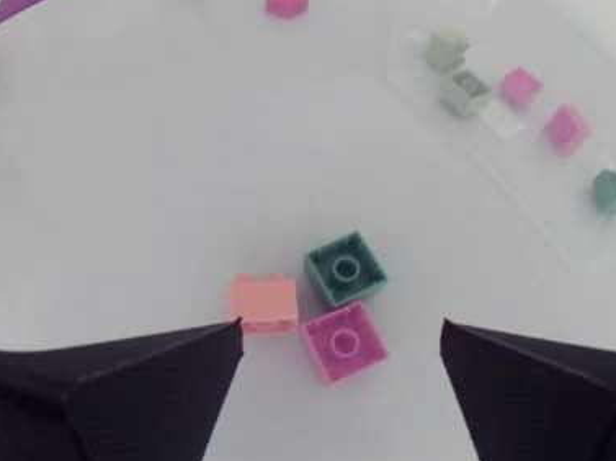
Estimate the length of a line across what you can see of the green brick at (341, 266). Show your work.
Physical size ~ 3.2 cm
Endpoints: (330, 242), (357, 297)
Size in pixels = sqrt((357 - 330)**2 + (297 - 242)**2) = 61 px
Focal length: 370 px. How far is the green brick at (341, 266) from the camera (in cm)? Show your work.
Depth = focal length * physical size / size in pixels = 370 * 3.2 / 61 = 19.4 cm
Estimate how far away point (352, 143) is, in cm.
25.3
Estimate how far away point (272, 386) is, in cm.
17.2
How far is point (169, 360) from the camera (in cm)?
6.1
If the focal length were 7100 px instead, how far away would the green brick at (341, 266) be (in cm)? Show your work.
Depth = focal length * physical size / size in pixels = 7100 * 3.2 / 61 = 372.5 cm
